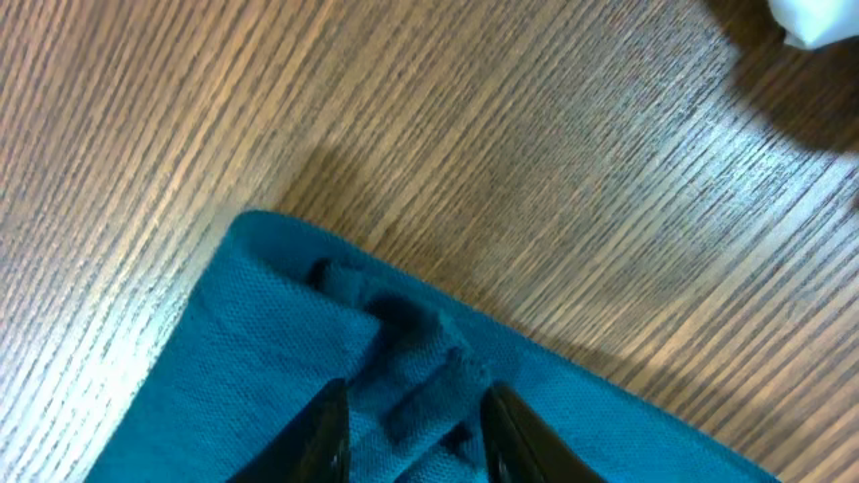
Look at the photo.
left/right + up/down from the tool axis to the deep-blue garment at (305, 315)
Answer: Left 0.03 m, then up 0.01 m.
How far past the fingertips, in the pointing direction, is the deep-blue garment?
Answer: 0.01 m.
